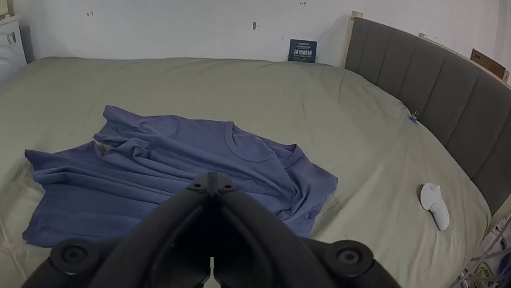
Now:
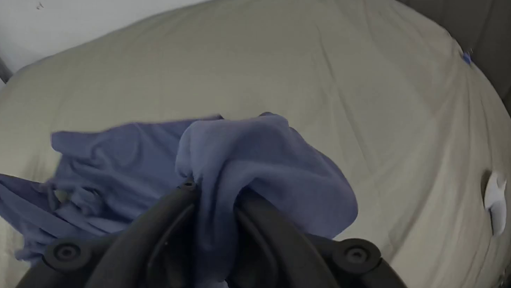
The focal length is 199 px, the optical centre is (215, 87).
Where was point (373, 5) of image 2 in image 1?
[347, 83]
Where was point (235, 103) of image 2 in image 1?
[242, 120]
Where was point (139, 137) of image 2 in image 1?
[178, 124]
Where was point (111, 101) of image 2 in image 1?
[153, 102]
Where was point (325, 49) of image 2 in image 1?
[303, 103]
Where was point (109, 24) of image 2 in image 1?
[144, 52]
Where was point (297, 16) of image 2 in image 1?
[290, 82]
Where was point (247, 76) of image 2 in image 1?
[251, 108]
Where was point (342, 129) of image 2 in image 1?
[306, 143]
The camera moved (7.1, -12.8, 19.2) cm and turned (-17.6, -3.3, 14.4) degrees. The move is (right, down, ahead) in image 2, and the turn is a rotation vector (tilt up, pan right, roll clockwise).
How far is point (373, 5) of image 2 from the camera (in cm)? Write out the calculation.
Same point in image 1: (347, 83)
Lens distortion: too large to triangulate
Depth ≈ 48.0 cm
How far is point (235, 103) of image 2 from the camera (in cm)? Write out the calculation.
Same point in image 1: (242, 120)
Lens distortion: small
With the camera's turn undone = (242, 120) rotated by (17.6, 3.3, -14.4) degrees = (254, 50)
Disparity in y = 50 - 103 = -53 px
Pixels from centre = 50 - 87 = -37 px
Depth = (focal length · move down - pixels from centre · move ahead) / disparity = (199 · (-12.8) - (-37) · 19.2) / (-53) = (-2547.2 - (-710.4)) / (-53) = -1836.8 / (-53) = 34.7 cm
